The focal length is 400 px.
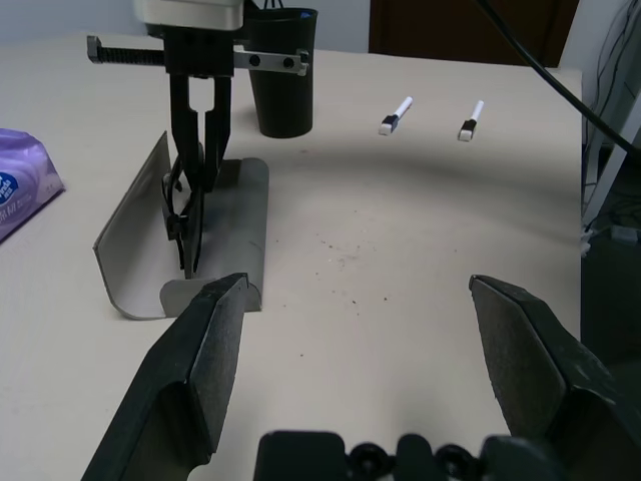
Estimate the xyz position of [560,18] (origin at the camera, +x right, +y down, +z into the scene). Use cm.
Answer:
(103.4, -95.8, 168.3)

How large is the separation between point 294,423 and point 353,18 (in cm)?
223.4

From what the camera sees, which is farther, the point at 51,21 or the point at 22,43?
the point at 51,21

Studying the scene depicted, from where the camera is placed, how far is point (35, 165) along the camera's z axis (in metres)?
0.307

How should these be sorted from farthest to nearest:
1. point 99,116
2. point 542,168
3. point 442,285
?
1. point 99,116
2. point 542,168
3. point 442,285

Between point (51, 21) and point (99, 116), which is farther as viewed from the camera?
point (51, 21)

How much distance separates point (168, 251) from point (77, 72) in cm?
61.6

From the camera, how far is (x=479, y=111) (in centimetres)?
45.4

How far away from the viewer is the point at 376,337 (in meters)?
0.207

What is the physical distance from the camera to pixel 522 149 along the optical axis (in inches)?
14.81

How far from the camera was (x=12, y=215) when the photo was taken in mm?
289

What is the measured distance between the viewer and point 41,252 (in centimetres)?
27.8

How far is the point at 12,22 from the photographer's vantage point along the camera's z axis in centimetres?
125.3

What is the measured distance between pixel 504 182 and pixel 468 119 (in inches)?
5.74

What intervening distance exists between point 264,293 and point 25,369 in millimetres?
129

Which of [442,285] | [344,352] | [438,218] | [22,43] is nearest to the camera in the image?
[344,352]

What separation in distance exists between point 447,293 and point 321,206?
0.124 meters

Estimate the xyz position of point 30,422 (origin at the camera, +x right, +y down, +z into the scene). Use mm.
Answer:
(-132, 83, 176)

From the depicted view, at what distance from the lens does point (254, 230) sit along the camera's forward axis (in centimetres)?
25.2

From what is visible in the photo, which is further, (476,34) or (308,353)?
(476,34)

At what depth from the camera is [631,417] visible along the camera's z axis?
0.063 metres

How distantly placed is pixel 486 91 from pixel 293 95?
0.278 meters

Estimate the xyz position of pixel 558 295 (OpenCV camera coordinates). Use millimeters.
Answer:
(136, 31, 223)
